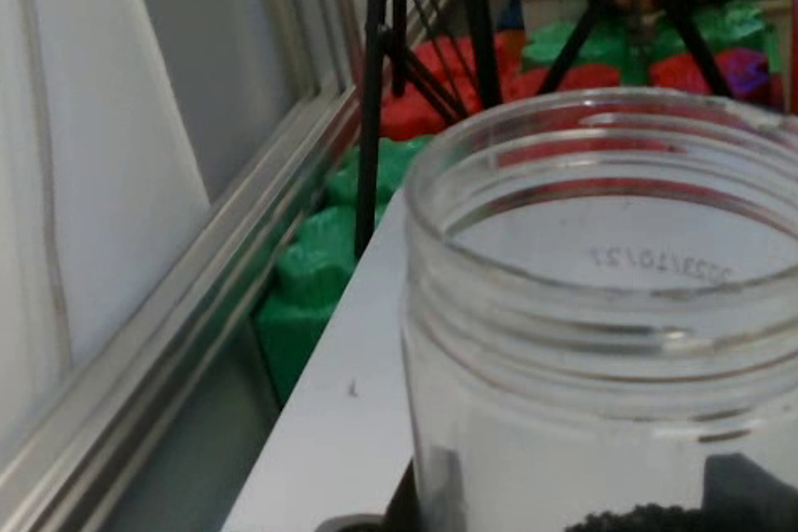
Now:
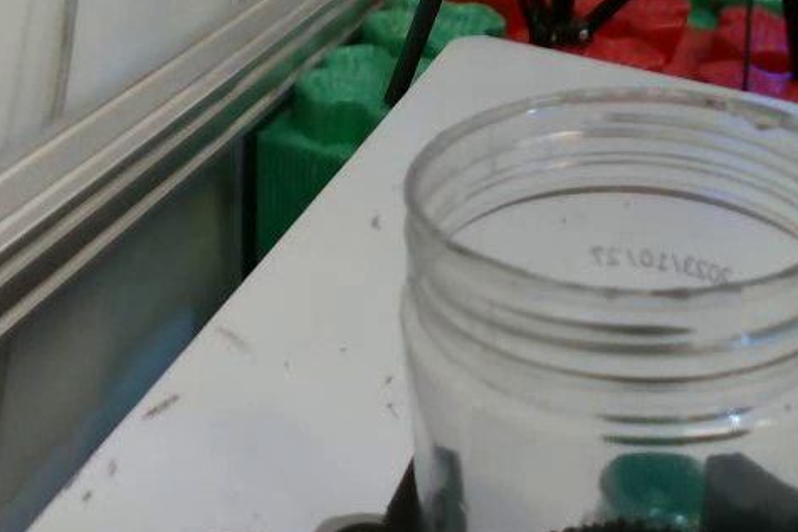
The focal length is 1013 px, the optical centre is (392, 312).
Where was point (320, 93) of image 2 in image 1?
[298, 267]
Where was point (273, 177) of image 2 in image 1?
[280, 348]
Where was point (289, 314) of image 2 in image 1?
[289, 497]
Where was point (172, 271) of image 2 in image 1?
[220, 455]
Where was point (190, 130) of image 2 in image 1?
[187, 341]
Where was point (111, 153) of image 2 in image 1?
[120, 388]
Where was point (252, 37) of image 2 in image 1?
[225, 238]
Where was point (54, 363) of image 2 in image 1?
out of view
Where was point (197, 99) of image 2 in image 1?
[185, 313]
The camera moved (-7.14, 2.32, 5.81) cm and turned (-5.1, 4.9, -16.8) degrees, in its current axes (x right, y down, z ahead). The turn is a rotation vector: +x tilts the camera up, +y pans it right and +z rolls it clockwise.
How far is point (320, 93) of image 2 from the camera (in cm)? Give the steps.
Match in image 1: (298, 267)
Lens distortion: small
With the camera's turn undone = (298, 267) rotated by (5.1, -4.9, 16.8) degrees = (240, 138)
Disparity in x = 240 − 320 = -80 px
Pixels from centre = 240 − 392 = -152 px
Depth = (focal length × move right − pixels from centre × move ahead) ÷ disparity = (1013 × (-7.14) − (-152) × 5.81) ÷ (-80) = (-7232.82 − (-883.12)) ÷ (-80) = -6349.7 ÷ (-80) = 79.4 cm
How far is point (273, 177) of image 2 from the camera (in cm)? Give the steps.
Match in image 1: (280, 348)
Lens distortion: small
With the camera's turn undone = (280, 348) rotated by (5.1, -4.9, 16.8) degrees = (200, 212)
Disparity in x = 200 − 273 = -73 px
Pixels from centre = 200 − 392 = -192 px
Depth = (focal length × move right − pixels from centre × move ahead) ÷ disparity = (1013 × (-7.14) − (-192) × 5.81) ÷ (-73) = (-7232.82 − (-1115.52)) ÷ (-73) = -6117.3 ÷ (-73) = 83.8 cm
